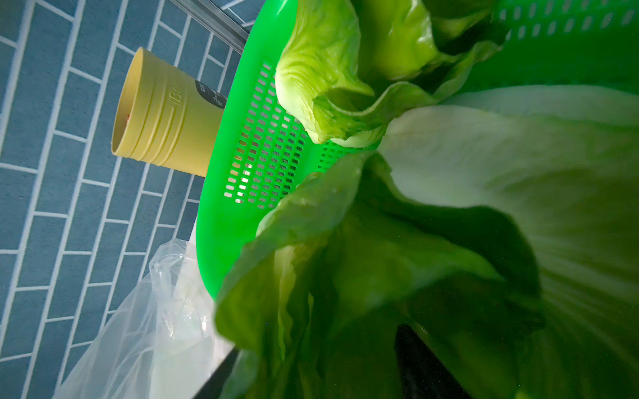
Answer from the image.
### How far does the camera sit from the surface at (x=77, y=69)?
The camera is 0.336 m from the surface at (x=77, y=69).

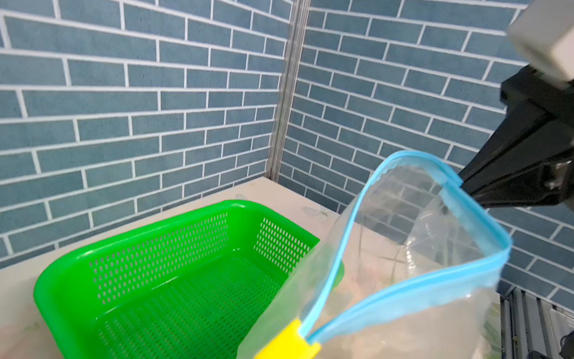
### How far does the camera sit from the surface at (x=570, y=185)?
The camera is 0.196 m from the surface at (x=570, y=185).

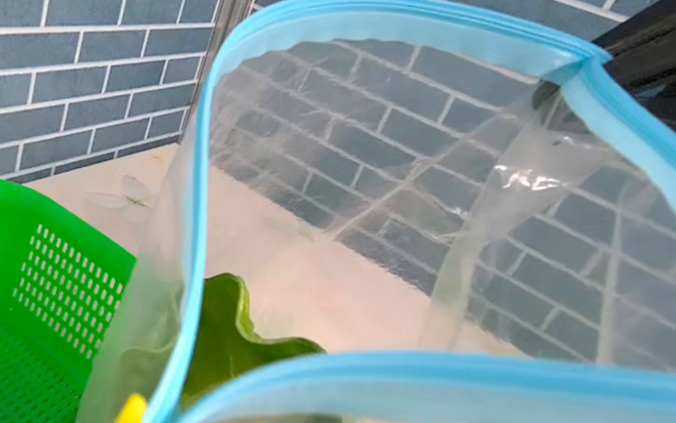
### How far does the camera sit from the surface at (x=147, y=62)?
The camera is 0.742 m from the surface at (x=147, y=62).

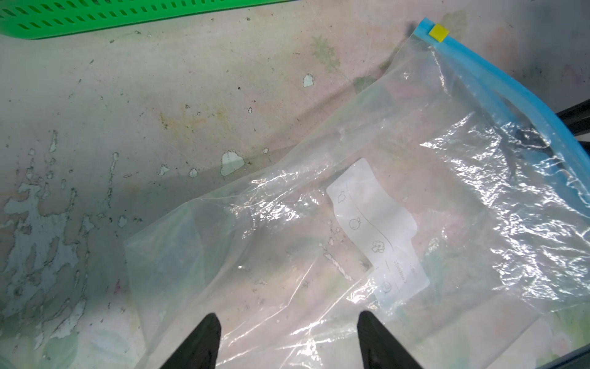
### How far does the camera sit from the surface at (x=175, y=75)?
The camera is 0.170 m from the surface at (x=175, y=75).

